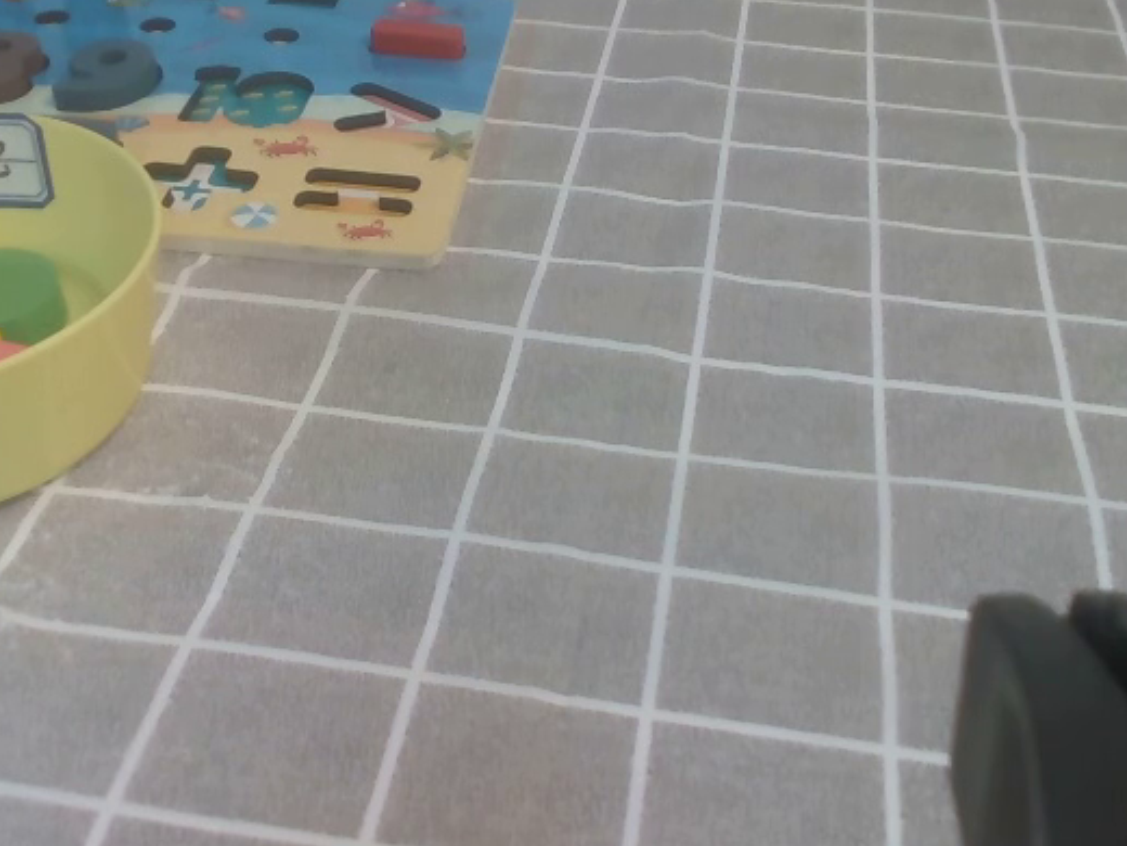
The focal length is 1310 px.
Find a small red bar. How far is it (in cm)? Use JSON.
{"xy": [408, 37], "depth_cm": 46.4}
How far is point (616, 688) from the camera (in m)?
0.267
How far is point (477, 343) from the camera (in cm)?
35.1
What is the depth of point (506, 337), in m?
0.354
